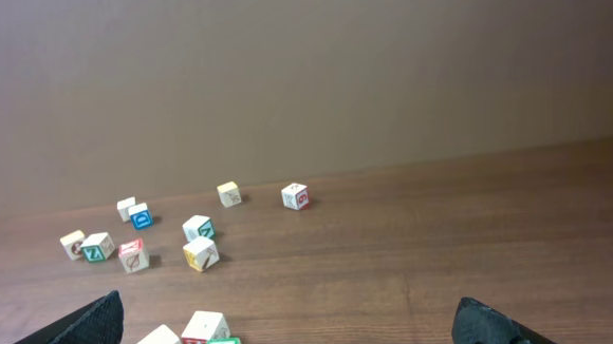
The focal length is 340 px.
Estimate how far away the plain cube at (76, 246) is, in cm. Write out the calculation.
Real span ≈ 4.1 cm
Opposite edges: (70, 233), (81, 257)
Span in pixels = √((81 - 70)² + (257 - 233)²) = 26 px
Depth = focal length × real span / span in pixels = 340 × 4.1 / 26 = 53.6 cm
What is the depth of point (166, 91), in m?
0.588
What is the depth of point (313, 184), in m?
0.603
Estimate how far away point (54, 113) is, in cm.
62.2
